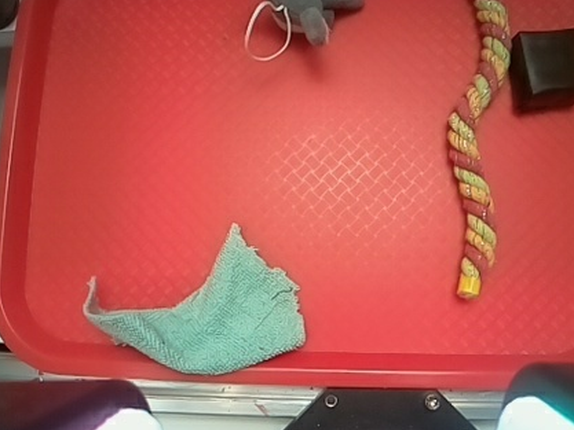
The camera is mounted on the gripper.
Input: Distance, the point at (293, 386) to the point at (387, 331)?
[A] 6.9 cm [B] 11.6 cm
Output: A
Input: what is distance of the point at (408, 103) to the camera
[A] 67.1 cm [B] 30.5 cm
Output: B
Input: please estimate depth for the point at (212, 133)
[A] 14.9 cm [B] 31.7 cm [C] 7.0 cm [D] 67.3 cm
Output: B
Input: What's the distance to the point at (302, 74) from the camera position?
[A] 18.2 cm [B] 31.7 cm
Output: B
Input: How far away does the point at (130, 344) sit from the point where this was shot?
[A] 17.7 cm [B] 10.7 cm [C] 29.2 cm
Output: C
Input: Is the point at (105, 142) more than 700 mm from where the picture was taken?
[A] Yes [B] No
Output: B
